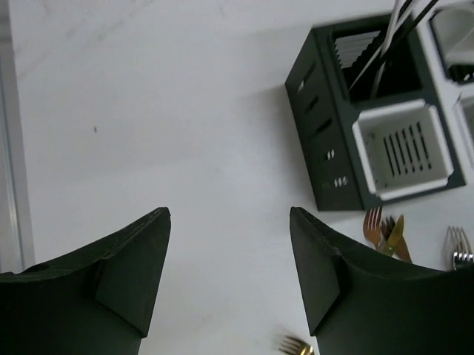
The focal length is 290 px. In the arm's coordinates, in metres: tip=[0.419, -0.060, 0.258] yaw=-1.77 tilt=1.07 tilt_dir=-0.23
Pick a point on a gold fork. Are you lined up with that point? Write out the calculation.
Gold fork: pixel (289, 342)
Spot straight below the gripper: (224, 225)
Error right in the image ≈ 0.083 m
Error up in the image ≈ -0.149 m
Image right, in the arm's axes = (cos(yaw), sin(yaw)) = (cos(-1.77), sin(-1.77)) = (-0.198, -0.980)
Image up, in the arm's axes = (-sin(yaw), cos(yaw)) = (0.980, -0.198)
Move = error right × image right + error up × image up = 0.083 × (-0.198, -0.980) + (-0.149) × (0.980, -0.198) = (-0.162, -0.052) m
New position = tip + move = (0.419, -0.060) + (-0.162, -0.052) = (0.257, -0.112) m
Length of the move = √((-0.162)² + (-0.052)²) = 0.170 m
Lined up (within 0.02 m)? 0.170 ≥ 0.02, so no
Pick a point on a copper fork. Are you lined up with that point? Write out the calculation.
Copper fork: pixel (371, 228)
Spot straight below the gripper: (224, 225)
Error right in the image ≈ 0.198 m
Error up in the image ≈ -0.006 m
Image right, in the arm's axes = (cos(yaw), sin(yaw)) = (cos(-1.77), sin(-1.77)) = (-0.198, -0.980)
Image up, in the arm's axes = (-sin(yaw), cos(yaw)) = (0.980, -0.198)
Move = error right × image right + error up × image up = 0.198 × (-0.198, -0.980) + (-0.006) × (0.980, -0.198) = (-0.045, -0.193) m
New position = tip + move = (0.419, -0.060) + (-0.045, -0.193) = (0.374, -0.253) m
Length of the move = √((-0.045)² + (-0.193)²) = 0.198 m
Lined up (within 0.02 m)? 0.198 ≥ 0.02, so no
